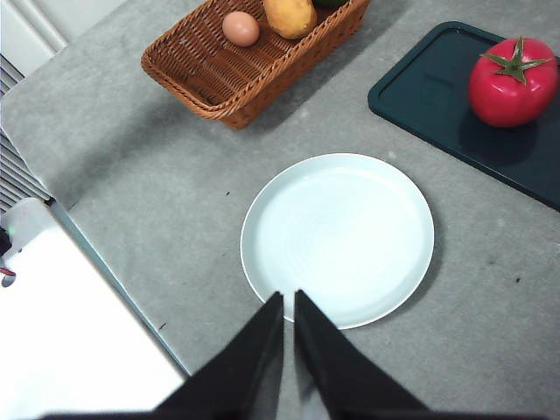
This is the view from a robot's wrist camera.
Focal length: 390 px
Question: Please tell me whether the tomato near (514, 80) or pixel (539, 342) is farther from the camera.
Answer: Farther: the tomato near (514, 80)

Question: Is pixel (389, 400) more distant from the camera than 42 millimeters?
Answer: Yes

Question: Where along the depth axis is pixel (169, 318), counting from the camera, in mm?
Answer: It's about 395 millimeters away.

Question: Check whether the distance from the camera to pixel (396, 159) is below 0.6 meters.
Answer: Yes

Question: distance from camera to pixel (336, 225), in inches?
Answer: Estimated at 15.6 inches.

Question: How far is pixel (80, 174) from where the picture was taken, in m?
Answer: Depth: 0.532 meters.

